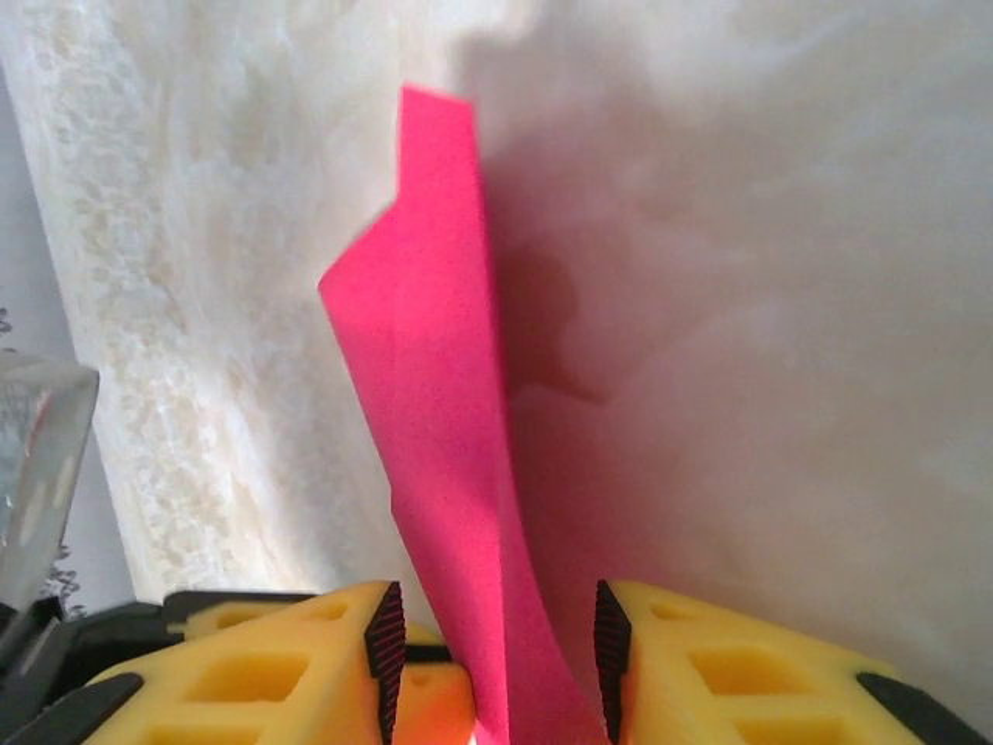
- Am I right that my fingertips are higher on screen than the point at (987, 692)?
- yes
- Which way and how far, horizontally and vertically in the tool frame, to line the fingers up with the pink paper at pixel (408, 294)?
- left 18 mm, up 34 mm
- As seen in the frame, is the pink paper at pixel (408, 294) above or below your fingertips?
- above
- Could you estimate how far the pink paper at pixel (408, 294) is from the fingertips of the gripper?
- 64 mm
